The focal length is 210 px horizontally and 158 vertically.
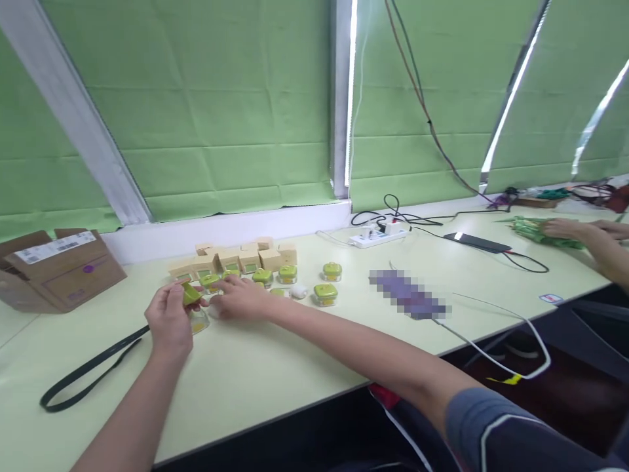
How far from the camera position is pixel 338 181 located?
33.90 inches

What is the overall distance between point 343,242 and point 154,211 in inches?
26.63

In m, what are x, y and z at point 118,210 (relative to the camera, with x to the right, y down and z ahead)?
(-0.628, -0.109, 0.616)

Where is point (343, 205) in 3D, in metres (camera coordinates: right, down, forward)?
(0.114, -0.166, 0.863)

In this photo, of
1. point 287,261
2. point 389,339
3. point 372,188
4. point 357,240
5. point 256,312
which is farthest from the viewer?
point 372,188

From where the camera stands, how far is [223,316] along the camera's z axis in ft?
1.34

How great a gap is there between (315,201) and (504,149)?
94.7 centimetres

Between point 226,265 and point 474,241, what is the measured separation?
79.7 cm

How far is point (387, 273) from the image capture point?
513 mm

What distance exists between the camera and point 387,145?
31.56 inches

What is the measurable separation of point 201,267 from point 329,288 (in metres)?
0.34

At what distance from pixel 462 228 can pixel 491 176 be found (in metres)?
0.51

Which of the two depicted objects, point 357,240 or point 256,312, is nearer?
point 256,312

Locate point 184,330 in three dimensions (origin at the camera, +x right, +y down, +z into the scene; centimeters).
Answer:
(-18.5, 17.8, 28.6)

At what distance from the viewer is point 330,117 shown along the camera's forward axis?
2.455 ft

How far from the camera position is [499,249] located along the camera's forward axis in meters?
0.69

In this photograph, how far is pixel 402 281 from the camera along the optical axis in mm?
485

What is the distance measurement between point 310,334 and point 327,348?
3.1 cm

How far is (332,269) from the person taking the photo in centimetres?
52.7

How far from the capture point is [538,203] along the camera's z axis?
1105mm

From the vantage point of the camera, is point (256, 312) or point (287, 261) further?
point (287, 261)

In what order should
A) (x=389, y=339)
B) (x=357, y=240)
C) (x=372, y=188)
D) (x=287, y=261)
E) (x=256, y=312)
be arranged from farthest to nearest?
(x=372, y=188) → (x=357, y=240) → (x=287, y=261) → (x=256, y=312) → (x=389, y=339)

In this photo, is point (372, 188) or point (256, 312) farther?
point (372, 188)
